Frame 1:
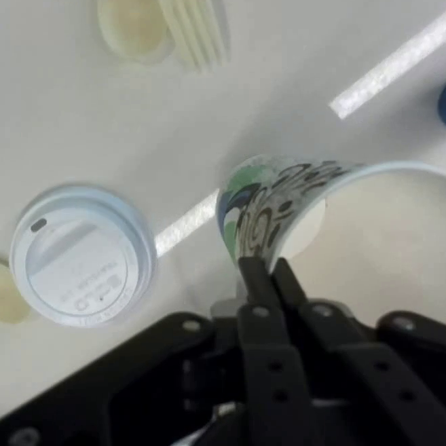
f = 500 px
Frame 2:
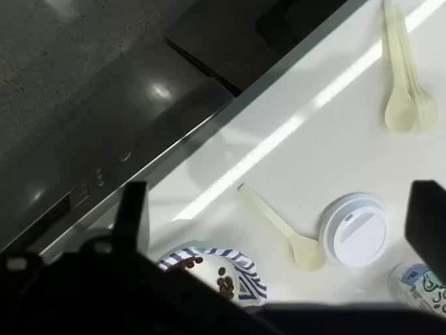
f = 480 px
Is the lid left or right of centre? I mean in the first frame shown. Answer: left
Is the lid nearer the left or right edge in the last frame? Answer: right
